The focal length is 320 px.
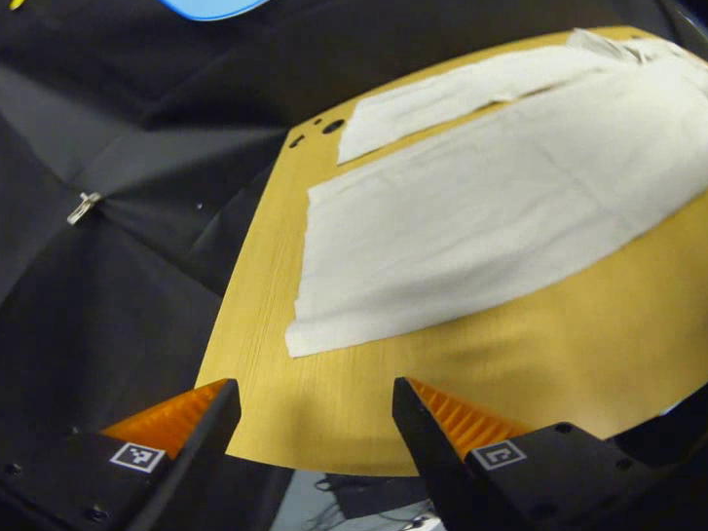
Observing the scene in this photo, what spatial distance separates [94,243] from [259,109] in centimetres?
51.9

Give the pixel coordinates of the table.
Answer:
(570, 364)

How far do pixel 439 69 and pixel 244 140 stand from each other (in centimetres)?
50.0

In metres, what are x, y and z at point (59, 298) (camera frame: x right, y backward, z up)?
(-0.618, -0.441, -0.100)

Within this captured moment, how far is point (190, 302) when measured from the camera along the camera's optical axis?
2.296ft

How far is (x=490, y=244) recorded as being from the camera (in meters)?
0.232

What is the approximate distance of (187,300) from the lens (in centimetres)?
69.3

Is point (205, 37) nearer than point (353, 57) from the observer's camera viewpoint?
Yes

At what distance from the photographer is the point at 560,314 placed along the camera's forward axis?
0.559 feet

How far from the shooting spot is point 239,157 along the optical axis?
68.4 cm

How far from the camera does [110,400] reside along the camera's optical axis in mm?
509

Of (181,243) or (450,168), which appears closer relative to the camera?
(450,168)

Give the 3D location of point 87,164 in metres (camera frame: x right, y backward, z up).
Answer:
(-0.596, -0.474, 0.250)

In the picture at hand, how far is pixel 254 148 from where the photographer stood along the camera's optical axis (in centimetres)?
68.8

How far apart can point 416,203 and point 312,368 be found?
0.205 metres

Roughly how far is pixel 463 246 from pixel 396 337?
9.8cm

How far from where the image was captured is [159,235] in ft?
2.090

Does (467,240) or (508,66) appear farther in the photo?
(508,66)
